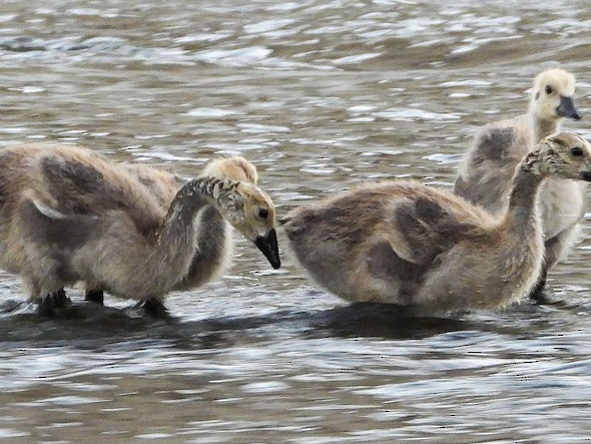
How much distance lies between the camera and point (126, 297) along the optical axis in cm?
1493

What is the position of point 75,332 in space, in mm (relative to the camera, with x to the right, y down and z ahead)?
(-733, 367, 14656)

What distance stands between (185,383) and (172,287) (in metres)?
1.73

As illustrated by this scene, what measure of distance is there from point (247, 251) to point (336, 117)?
4.51 meters

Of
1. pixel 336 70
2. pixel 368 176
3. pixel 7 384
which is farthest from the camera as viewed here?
pixel 336 70

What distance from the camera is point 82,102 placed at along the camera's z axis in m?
22.7

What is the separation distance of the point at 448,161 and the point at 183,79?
4.57 meters

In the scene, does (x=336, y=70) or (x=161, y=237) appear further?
(x=336, y=70)

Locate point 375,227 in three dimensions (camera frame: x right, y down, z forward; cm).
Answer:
(27, 2, 1485)

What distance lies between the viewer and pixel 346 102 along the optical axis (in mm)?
22232

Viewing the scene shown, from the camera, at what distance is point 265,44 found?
2600cm

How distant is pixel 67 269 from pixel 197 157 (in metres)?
4.94

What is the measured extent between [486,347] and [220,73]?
1028cm

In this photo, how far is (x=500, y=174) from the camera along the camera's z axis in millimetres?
16290

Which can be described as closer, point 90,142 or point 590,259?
point 590,259

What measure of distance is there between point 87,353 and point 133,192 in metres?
1.27

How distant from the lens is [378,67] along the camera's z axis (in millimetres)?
24622

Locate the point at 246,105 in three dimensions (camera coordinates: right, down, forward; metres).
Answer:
(-0.24, -0.59, 22.16)

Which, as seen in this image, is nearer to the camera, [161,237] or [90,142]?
[161,237]

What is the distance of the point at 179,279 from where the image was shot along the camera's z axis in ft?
48.2

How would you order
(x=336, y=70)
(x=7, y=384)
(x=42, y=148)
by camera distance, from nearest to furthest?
(x=7, y=384) → (x=42, y=148) → (x=336, y=70)

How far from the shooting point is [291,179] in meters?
18.8

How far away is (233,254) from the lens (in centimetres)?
1571
